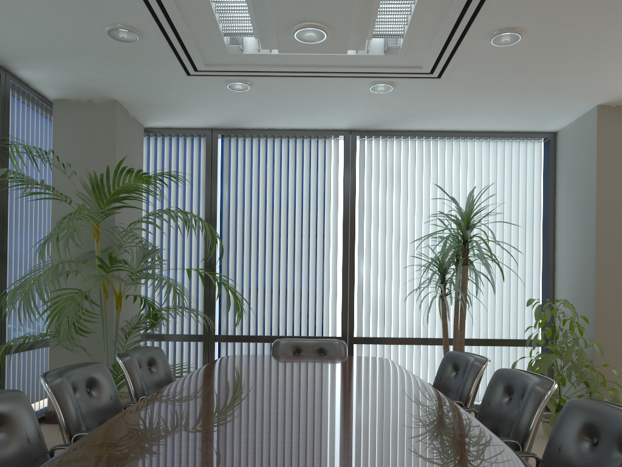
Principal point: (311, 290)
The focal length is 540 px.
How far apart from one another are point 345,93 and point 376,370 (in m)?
2.60

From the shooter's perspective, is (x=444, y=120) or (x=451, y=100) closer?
(x=451, y=100)

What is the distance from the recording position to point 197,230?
19.7 ft

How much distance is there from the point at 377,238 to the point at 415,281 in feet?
2.11

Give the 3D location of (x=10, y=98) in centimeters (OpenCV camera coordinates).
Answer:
(-258, -165, 460)

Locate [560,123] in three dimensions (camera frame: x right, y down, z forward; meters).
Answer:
(2.58, -1.72, 5.55)

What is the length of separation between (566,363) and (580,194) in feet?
5.87

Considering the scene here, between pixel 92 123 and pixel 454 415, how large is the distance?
437cm

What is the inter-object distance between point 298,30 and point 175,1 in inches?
31.4

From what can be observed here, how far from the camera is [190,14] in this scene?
346 centimetres

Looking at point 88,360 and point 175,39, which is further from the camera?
point 88,360

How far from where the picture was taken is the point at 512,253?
5952 millimetres

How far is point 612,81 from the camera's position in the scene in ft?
14.5

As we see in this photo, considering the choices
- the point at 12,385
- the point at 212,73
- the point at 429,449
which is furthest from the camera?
the point at 12,385

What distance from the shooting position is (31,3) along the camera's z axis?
132 inches

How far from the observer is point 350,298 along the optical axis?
584 centimetres

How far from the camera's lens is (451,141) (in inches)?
234

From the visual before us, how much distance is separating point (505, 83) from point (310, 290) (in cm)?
281

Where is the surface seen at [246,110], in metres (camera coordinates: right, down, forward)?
(-0.64, -1.77, 5.29)

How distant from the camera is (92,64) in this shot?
13.9 ft

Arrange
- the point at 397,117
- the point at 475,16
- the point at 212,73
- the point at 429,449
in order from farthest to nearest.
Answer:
the point at 397,117
the point at 212,73
the point at 475,16
the point at 429,449

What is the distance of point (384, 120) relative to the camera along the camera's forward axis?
5504 millimetres

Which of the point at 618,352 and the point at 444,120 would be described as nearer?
the point at 618,352
